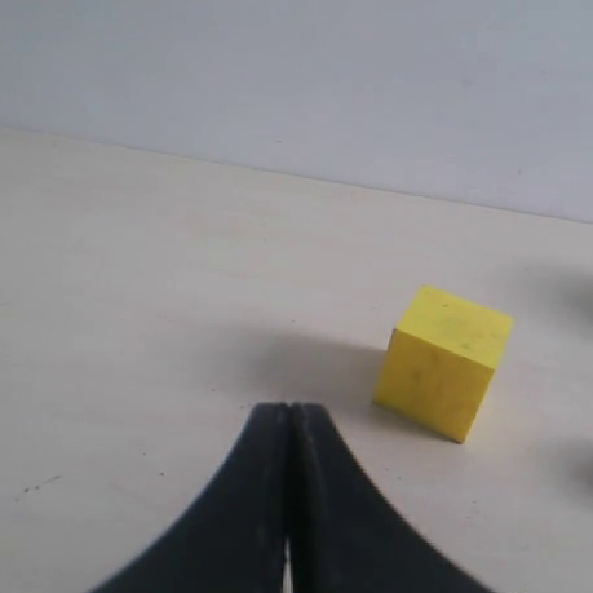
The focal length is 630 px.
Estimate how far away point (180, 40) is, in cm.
60.8
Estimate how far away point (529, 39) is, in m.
0.592
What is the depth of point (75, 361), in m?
0.393
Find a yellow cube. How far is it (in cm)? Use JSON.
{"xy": [447, 345], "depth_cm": 36.1}
